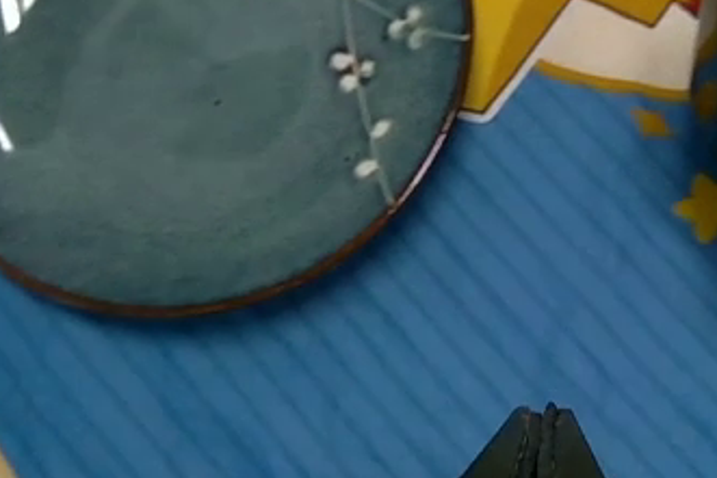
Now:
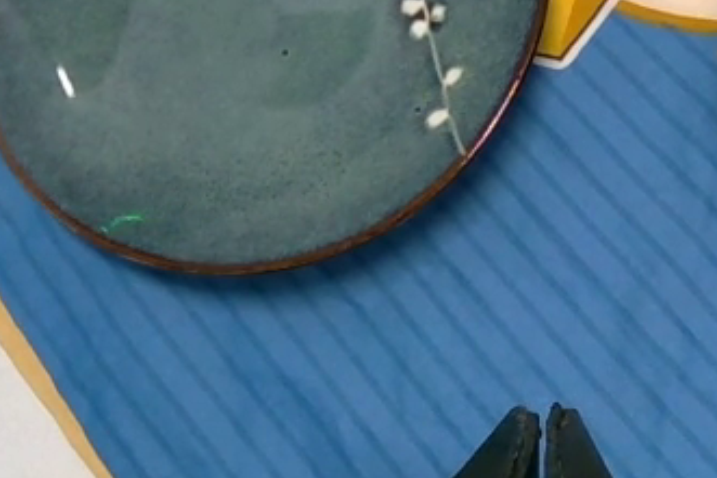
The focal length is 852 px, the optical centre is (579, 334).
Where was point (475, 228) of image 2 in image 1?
[403, 272]
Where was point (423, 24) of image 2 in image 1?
[352, 79]
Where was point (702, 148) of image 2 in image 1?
[615, 198]
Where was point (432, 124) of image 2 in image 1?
[361, 174]
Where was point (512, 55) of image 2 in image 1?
[438, 111]
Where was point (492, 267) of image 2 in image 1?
[419, 308]
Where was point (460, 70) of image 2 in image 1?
[388, 123]
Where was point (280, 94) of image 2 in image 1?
[213, 142]
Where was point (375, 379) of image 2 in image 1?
[307, 416]
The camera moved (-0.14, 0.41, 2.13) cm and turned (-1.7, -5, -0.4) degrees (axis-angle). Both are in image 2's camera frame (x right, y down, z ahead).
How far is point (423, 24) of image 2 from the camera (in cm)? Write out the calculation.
Same point in image 1: (352, 79)
Lens distortion: small
Without the rotation = (352, 79) rotated by (1.7, 5, 0.4) degrees = (430, 55)
Parallax in y = 55 - 24 = 31 px
Pixels from centre = 55 - 334 = -279 px
Depth = (focal length * move down - pixels from centre * move ahead) / parallax = (852 * 0.41 - (-279) * 2.13) / 31 = (349.32 - (-594.27)) / 31 = 943.59 / 31 = 30.4 cm
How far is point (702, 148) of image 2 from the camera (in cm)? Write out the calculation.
Same point in image 1: (615, 198)
Lens distortion: small
Without the rotation = (615, 198) rotated by (1.7, 5, 0.4) degrees = (691, 171)
Parallax in y = 171 - 148 = 23 px
Pixels from centre = 171 - 334 = -163 px
Depth = (focal length * move down - pixels from centre * move ahead) / parallax = (852 * 0.41 - (-163) * 2.13) / 23 = (349.32 - (-347.19)) / 23 = 696.51 / 23 = 30.3 cm
